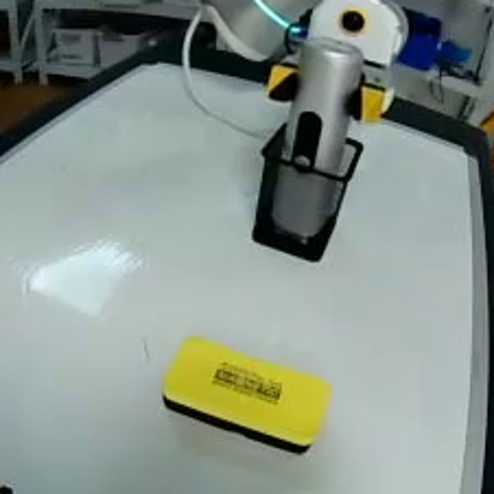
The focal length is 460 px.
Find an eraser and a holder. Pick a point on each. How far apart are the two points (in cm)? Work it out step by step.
Eraser: pixel (243, 394), depth ~ 30.0 cm
Holder: pixel (302, 202), depth ~ 39.2 cm
Offset in the image plane ~ 15.3 cm
Depth offset = 39.2 - 30.0 = 9.2 cm
Straight-line distance = sqrt(offset in the image plane**2 + depth offset**2) = sqrt(15.3**2 + 9.2**2) = 17.9 cm
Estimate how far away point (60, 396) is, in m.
0.30
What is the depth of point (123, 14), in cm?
220.2
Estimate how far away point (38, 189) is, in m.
0.46
